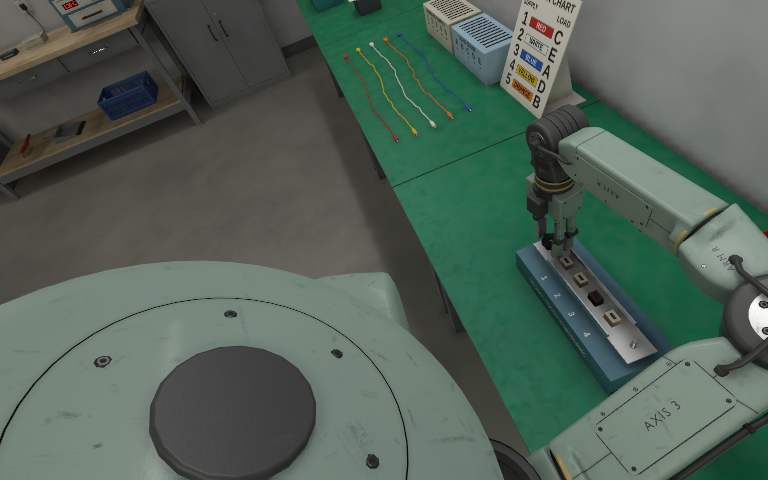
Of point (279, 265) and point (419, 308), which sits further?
point (279, 265)

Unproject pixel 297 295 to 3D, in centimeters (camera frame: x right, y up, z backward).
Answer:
(-4.9, -3.2, -23.8)

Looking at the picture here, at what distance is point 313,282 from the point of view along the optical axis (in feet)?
0.874

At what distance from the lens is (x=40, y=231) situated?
3.110m

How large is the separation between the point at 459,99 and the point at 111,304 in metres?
1.321

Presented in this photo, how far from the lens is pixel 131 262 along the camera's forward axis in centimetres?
258.5

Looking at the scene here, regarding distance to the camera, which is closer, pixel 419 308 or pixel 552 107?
pixel 552 107

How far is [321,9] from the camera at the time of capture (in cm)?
221.4

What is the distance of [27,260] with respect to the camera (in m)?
2.905

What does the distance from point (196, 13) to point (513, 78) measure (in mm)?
2847

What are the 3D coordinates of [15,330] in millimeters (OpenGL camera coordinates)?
(-147, -36, -167)

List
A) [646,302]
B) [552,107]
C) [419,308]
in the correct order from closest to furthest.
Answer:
[646,302], [552,107], [419,308]

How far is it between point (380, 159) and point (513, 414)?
81.3cm

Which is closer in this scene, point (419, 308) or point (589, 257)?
point (589, 257)

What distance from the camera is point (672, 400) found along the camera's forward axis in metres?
0.402

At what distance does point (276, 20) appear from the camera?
12.273ft

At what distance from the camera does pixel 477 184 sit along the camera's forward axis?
1099 millimetres

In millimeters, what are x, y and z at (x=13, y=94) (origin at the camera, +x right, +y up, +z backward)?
(-2665, 1047, -3011)

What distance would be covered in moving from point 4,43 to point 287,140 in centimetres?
244.7

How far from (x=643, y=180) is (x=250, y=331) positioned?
49.8 centimetres

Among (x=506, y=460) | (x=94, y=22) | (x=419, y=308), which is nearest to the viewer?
(x=506, y=460)

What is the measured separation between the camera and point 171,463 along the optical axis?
134mm

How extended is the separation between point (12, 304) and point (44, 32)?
4.083m
